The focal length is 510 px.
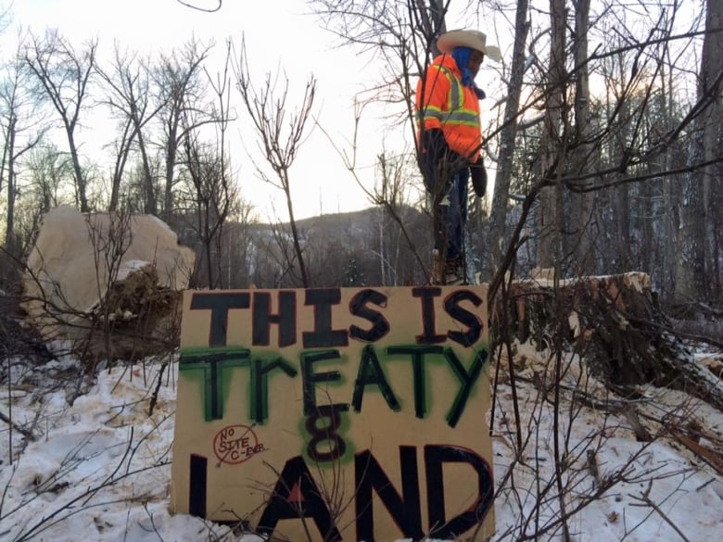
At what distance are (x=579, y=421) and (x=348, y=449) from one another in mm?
1482

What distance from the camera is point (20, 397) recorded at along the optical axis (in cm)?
345

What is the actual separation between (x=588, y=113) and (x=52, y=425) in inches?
144

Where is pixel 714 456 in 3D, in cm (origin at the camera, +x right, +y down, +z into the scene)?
(158, 83, 229)

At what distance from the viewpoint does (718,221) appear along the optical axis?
13.1m

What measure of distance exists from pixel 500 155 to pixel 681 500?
571cm

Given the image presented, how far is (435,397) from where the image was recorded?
1991mm

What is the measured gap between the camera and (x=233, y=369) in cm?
200

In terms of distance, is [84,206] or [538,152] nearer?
[538,152]

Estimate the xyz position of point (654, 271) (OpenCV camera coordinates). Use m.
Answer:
(10.47, 0.00, 18.30)

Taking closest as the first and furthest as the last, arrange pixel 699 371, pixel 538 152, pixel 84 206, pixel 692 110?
pixel 692 110 < pixel 538 152 < pixel 699 371 < pixel 84 206

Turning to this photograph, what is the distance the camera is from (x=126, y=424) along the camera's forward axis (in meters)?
2.82

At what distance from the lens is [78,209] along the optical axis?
537 centimetres

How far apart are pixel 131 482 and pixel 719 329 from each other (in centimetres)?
684

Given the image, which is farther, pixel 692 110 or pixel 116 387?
pixel 116 387

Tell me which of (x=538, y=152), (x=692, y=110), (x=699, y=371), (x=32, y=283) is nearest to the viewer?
(x=692, y=110)

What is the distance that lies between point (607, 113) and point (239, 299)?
2.00 meters

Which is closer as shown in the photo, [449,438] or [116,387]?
[449,438]

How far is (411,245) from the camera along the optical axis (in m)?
2.55

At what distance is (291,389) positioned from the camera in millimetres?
1979

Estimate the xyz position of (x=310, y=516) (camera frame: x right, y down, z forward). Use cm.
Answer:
(-19, 91, 189)

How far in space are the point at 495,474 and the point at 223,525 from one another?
117 cm

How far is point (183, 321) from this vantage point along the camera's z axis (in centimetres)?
201
